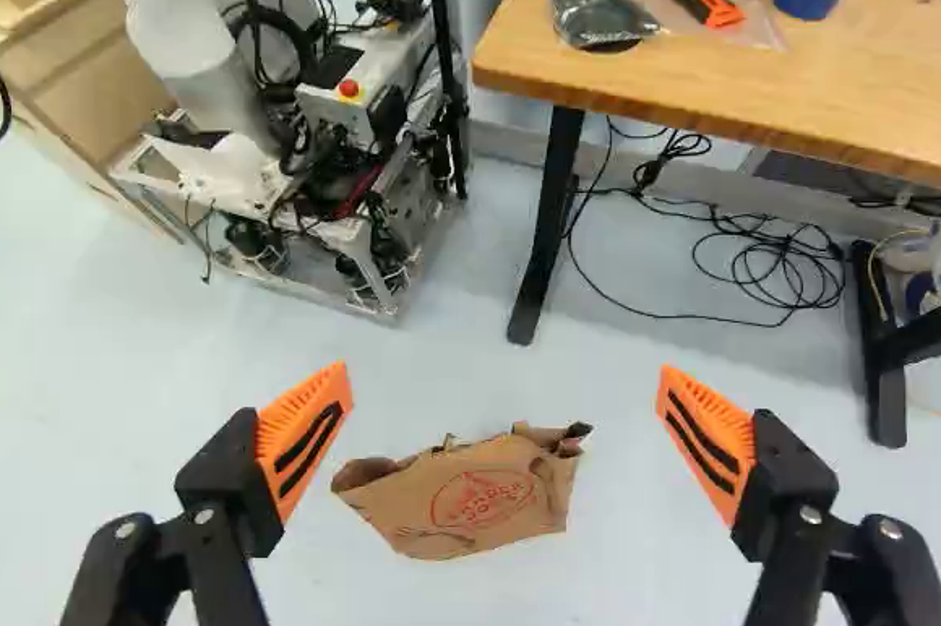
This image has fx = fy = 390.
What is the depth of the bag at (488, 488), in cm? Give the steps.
True size ≈ 32.6 cm
Edge pixels: (361, 518), (576, 468)
Size in pixels = √((576 − 361)² + (518 − 468)²) = 221 px
Depth = focal length × true size ÷ size in pixels = 390 × 32.6 ÷ 221 = 57.5 cm
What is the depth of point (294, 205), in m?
0.645
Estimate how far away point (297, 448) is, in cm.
13.4
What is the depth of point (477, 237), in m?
1.084
